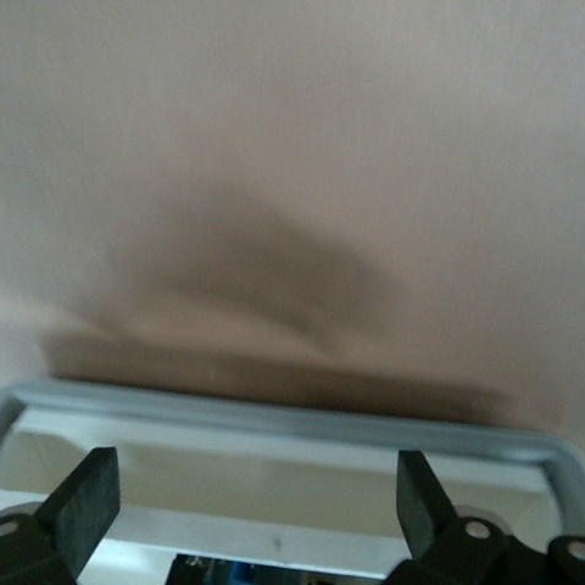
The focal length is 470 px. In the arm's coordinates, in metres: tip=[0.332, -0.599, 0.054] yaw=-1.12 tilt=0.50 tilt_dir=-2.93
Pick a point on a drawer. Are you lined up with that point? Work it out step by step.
Drawer: pixel (284, 421)
Going straight down, the gripper lands at: (258, 476)
Gap right in the picture ≈ 0.003 m
Gap up in the picture ≈ -0.026 m (as if seen from straight overhead; perspective puts the point's pixel above the landing spot)
Picture right, in the arm's axes = (cos(yaw), sin(yaw)) = (cos(-1.12), sin(-1.12)) = (0.436, -0.900)
Picture up, in the arm's axes = (-sin(yaw), cos(yaw)) = (0.900, 0.436)
Move = gap right × picture right + gap up × picture up = 0.003 × (0.436, -0.900) + (-0.026) × (0.900, 0.436) = (-0.022, -0.014) m
Goal = tip + move = (0.332, -0.599) + (-0.022, -0.014) = (0.310, -0.613) m
Length of the move = √((-0.022)² + (-0.014)²) = 0.026 m
Lined up (within 0.02 m)? 0.026 ≥ 0.02, so no
